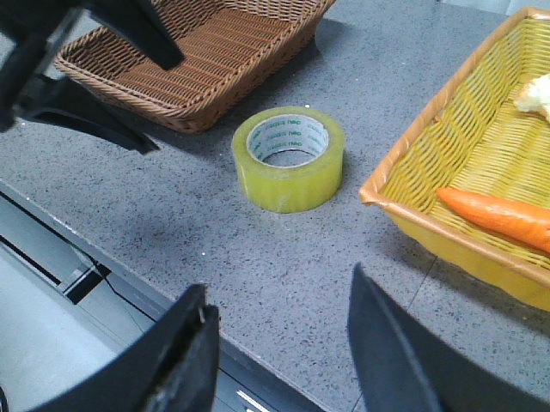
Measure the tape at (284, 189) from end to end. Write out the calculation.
Physical size ≈ 10.3 cm
Endpoints: (235, 159), (342, 159)
Size in pixels = 342 - 235 = 107 px
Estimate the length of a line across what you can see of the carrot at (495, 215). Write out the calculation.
Physical size ≈ 2.6 cm
Endpoints: (490, 229), (502, 199)
Size in pixels = sqrt((502 - 490)^2 + (229 - 199)^2) = 32 px
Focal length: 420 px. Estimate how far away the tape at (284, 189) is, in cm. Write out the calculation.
Depth = focal length * physical size / size in pixels = 420 * 10.3 / 107 = 40.4 cm
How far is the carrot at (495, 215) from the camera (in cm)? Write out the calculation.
Depth = focal length * physical size / size in pixels = 420 * 2.6 / 32 = 34.1 cm
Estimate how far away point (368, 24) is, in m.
0.655
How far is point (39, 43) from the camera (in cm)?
24.4
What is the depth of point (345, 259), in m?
0.376
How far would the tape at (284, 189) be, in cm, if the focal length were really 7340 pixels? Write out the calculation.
Depth = focal length * physical size / size in pixels = 7340 * 10.3 / 107 = 706.6 cm
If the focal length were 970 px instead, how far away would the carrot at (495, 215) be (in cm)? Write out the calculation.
Depth = focal length * physical size / size in pixels = 970 * 2.6 / 32 = 78.8 cm
